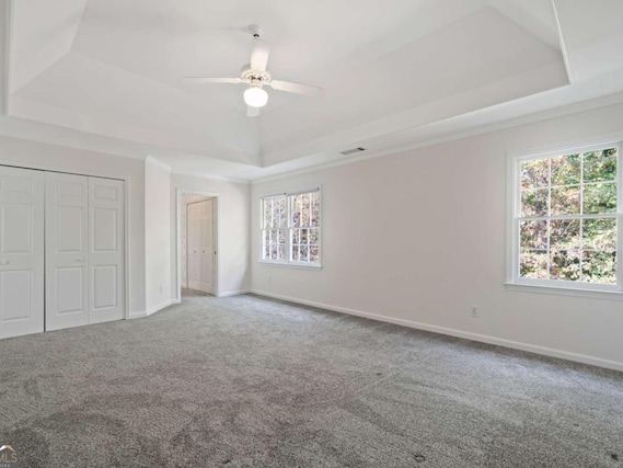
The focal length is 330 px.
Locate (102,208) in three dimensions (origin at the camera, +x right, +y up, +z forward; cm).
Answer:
(-295, 35, 456)

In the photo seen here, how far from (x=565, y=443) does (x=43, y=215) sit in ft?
18.1

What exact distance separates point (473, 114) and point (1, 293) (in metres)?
5.68

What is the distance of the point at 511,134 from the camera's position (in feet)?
12.2

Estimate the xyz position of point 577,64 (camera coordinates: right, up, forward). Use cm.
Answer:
(203, 130, 261)

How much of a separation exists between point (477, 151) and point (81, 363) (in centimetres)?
478

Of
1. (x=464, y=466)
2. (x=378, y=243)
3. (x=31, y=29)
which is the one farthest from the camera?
(x=378, y=243)

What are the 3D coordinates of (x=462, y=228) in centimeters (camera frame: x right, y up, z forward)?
(184, 7, 412)

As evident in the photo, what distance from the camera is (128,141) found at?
4.18 m

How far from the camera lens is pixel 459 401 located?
2.48 m

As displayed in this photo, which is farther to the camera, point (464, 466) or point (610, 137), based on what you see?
point (610, 137)

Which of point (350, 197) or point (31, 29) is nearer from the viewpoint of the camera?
point (31, 29)

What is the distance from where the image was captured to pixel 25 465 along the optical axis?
1.67m

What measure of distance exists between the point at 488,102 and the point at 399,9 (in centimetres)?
126

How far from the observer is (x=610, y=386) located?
2785 millimetres

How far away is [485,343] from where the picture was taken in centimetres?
387

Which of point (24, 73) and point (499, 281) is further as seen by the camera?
point (499, 281)

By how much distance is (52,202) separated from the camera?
163 inches

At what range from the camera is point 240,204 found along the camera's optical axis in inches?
274

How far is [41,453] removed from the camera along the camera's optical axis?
69.7 inches

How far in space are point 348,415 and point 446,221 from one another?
284cm

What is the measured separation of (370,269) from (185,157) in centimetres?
329

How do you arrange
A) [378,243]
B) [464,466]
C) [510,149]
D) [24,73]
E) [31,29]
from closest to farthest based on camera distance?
[464,466]
[31,29]
[24,73]
[510,149]
[378,243]
